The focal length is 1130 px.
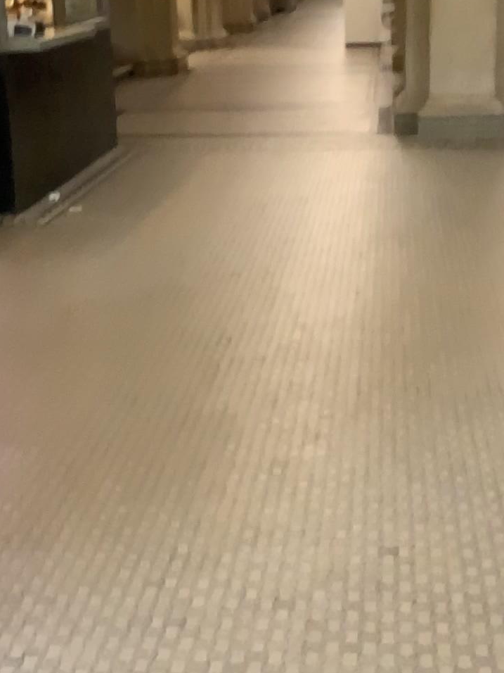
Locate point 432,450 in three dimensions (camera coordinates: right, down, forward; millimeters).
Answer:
(529, 330, 3337)

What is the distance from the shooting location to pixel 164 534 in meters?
2.93

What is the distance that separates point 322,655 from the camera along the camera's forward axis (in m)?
2.41

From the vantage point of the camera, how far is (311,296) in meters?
4.74

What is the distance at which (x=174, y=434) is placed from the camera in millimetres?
3512

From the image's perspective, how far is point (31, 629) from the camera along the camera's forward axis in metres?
2.56

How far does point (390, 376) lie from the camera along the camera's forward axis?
153 inches

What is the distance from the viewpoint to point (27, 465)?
333cm

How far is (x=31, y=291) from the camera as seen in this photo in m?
4.99

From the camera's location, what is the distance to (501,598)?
2.59 meters

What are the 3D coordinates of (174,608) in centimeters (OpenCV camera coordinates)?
(-17, 60, 261)
